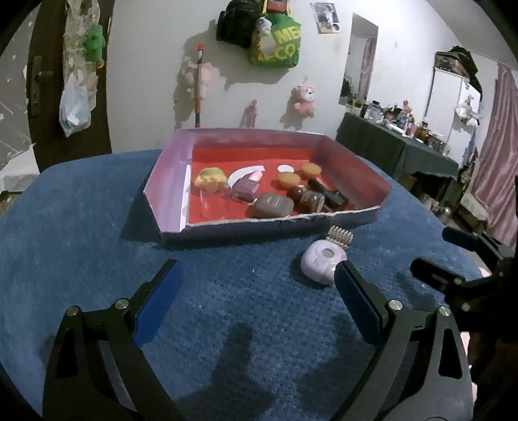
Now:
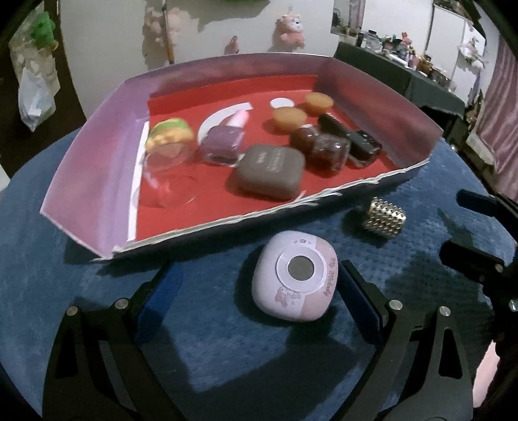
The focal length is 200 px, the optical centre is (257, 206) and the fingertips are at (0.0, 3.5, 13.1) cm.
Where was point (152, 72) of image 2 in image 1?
[196, 129]
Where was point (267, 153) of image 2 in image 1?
[272, 197]
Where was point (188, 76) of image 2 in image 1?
[222, 138]
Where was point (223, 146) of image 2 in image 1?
[245, 191]
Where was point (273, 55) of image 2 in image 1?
[285, 132]
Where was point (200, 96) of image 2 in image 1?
[230, 155]
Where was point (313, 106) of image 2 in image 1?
[306, 173]
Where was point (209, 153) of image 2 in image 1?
[236, 194]
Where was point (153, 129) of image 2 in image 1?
[201, 171]
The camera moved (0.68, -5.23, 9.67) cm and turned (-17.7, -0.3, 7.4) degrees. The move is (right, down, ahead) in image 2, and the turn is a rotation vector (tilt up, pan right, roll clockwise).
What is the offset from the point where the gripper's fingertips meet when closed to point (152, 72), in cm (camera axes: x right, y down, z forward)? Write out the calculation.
In image 1: (196, 129)
Lens distortion: too large to triangulate
Depth by eye ≈ 19.0 cm
Right of the camera ≈ -13.7 cm
Down from the camera ≈ -17.4 cm
From the fingertips = (right, down, depth) - fingertips = (-13.7, -17.4, 19.0) - (0.0, 3.5, 13.1) = (-13.7, -20.9, 5.9) cm
Between the fingers? no
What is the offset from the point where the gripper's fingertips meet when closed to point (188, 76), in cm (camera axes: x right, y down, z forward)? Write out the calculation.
In image 1: (222, 138)
Lens distortion: too large to triangulate
Depth by eye ≈ 21.4 cm
Right of the camera ≈ -9.1 cm
Down from the camera ≈ -17.3 cm
From the fingertips = (right, down, depth) - fingertips = (-9.1, -17.3, 21.4) - (0.0, 3.5, 13.1) = (-9.1, -20.8, 8.3) cm
Between the fingers? no
